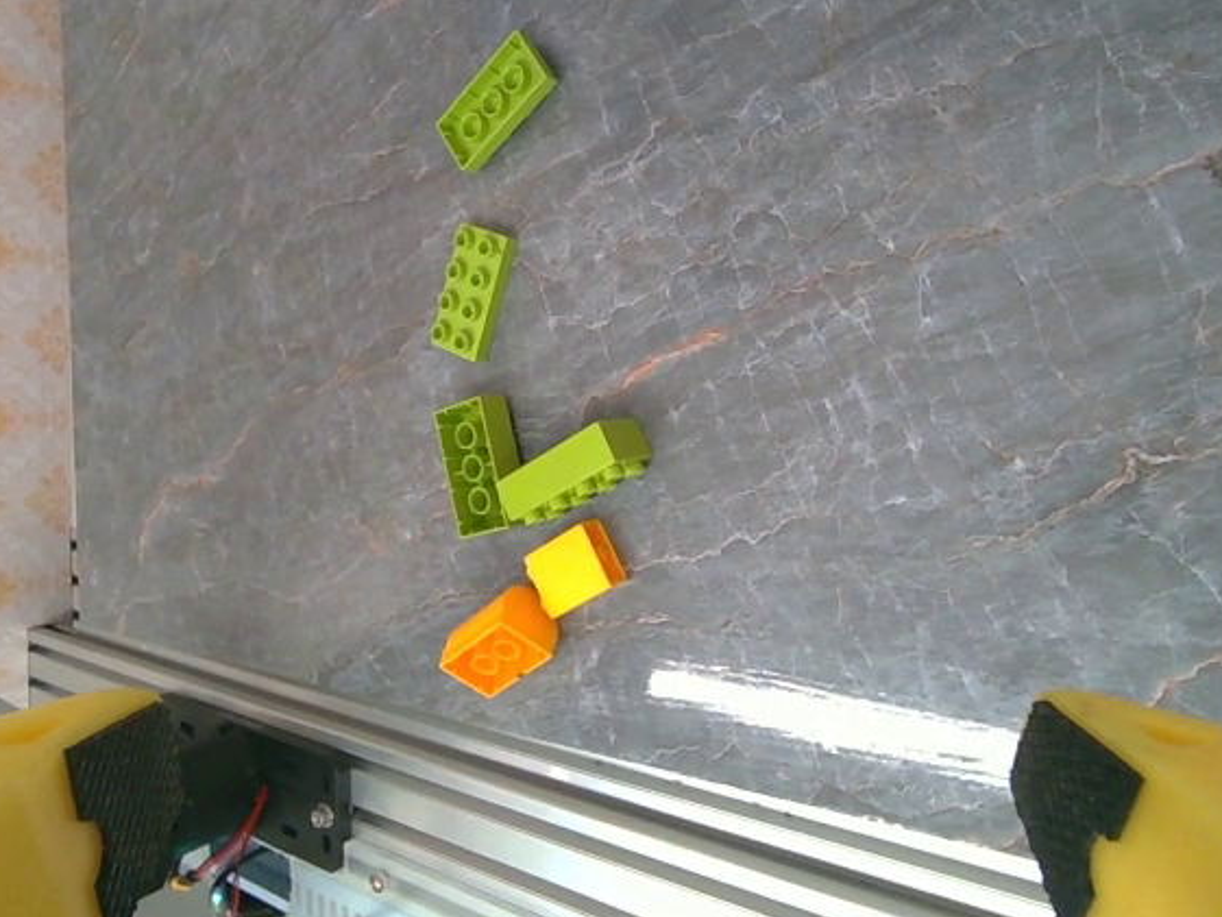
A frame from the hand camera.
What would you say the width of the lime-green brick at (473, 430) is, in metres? 0.04 meters.
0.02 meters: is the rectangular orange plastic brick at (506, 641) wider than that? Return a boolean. True
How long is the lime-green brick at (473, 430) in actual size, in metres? 0.06 meters.
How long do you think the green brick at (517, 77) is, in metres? 0.07 meters.
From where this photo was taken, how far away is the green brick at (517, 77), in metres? 0.40 meters.
